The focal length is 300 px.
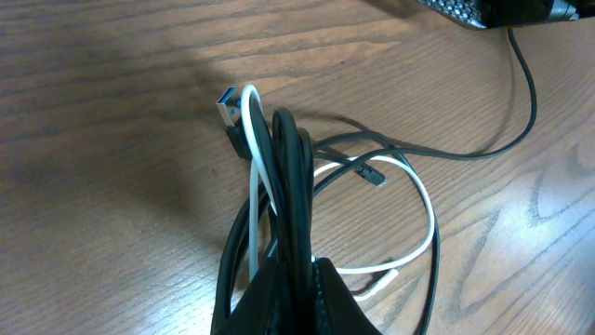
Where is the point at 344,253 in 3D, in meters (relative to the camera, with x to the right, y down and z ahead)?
(0.033, 0.062, 0.220)

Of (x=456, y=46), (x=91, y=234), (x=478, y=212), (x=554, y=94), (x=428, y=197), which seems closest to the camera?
(x=91, y=234)

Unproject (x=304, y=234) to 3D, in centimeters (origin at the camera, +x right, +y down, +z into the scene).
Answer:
(0.1, 1.9, 8.8)

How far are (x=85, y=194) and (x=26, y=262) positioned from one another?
0.042 metres

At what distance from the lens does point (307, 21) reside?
23.7cm

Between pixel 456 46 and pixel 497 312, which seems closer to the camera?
pixel 497 312

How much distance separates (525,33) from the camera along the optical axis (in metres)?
0.345

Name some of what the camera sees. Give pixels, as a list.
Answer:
- white cord [429, 210]
- blue-tipped USB plug [229, 106]

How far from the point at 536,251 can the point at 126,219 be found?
36.3cm

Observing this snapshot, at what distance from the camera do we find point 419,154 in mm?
259

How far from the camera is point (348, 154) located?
0.233 m

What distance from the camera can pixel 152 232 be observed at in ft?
0.579

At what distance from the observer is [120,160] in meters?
0.176

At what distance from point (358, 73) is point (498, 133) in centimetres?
16.8

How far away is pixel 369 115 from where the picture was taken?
0.246 metres

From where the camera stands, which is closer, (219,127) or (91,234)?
(91,234)

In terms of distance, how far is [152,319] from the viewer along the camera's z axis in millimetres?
170

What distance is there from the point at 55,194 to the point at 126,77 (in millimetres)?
78
